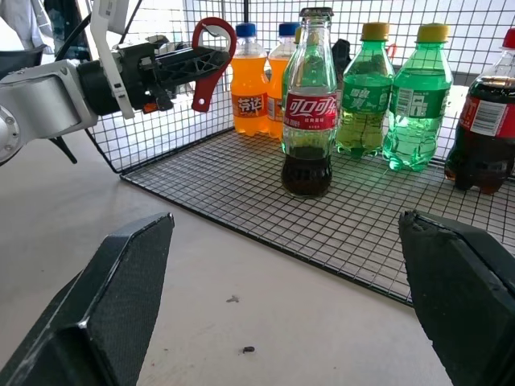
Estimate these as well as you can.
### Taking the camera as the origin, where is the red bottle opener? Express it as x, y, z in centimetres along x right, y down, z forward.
(-3.7, -16.0, 30.0)

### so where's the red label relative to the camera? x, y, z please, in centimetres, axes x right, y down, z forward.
(5.2, -7.6, 30.0)

